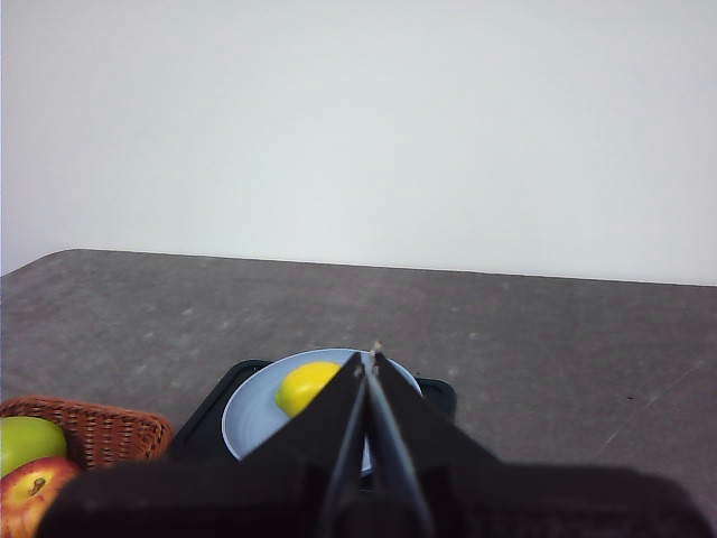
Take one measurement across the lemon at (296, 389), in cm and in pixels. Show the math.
Real size ≈ 6.0 cm
Opposite edges: (280, 408), (322, 362)
Size in pixels = √((322 − 280)² + (408 − 362)²) = 62 px
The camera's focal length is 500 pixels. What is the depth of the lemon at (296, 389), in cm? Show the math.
Depth = focal length × real size ÷ size in pixels = 500 × 6.0 ÷ 62 = 48.4 cm
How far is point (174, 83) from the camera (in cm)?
82.2
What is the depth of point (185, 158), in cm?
87.3
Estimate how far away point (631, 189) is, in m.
0.716
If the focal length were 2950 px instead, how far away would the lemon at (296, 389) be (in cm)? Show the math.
Depth = focal length × real size ÷ size in pixels = 2950 × 6.0 ÷ 62 = 285.5 cm
